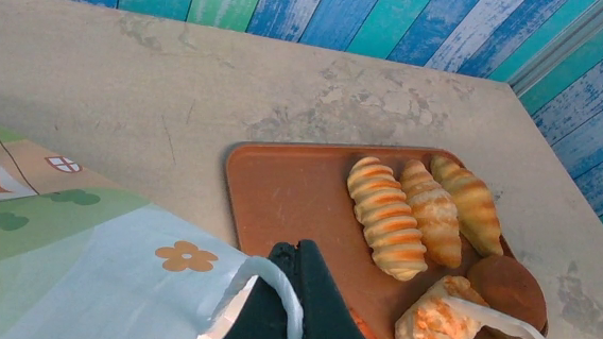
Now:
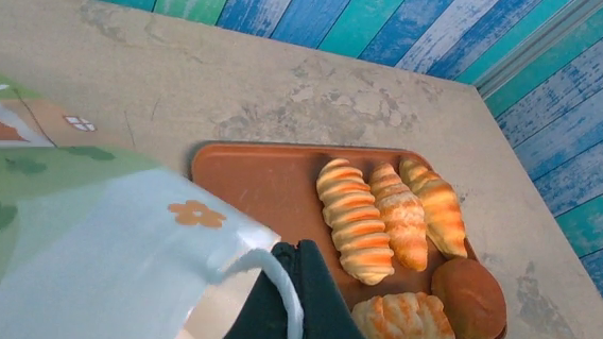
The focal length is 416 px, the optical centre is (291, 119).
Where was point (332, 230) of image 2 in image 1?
[364, 226]
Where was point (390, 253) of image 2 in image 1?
[422, 249]
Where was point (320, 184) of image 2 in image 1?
[350, 182]
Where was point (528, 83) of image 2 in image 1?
[564, 78]
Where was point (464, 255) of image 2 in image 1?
[500, 253]
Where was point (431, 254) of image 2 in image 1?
[465, 251]
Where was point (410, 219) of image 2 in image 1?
[442, 216]
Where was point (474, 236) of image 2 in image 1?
[510, 234]
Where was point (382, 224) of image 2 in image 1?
[414, 221]
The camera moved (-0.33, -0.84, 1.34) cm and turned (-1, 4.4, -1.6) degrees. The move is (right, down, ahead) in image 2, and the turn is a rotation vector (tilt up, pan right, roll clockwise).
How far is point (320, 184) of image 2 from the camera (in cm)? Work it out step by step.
Match in image 1: (350, 182)
Lens distortion: small
With the camera's turn undone = (350, 182) rotated by (1, -4.4, 1.6) degrees = (316, 175)
Disparity in y = 175 - 184 = -9 px, too small to triangulate
Estimated depth ~ 49.1 cm
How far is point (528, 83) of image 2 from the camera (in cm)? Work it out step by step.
Match in image 1: (564, 78)
Lens distortion: small
With the camera's turn undone = (564, 78) rotated by (1, -4.4, 1.6) degrees = (522, 80)
Disparity in x = 522 - 528 = -6 px, too small to triangulate
Estimated depth ~ 88.2 cm
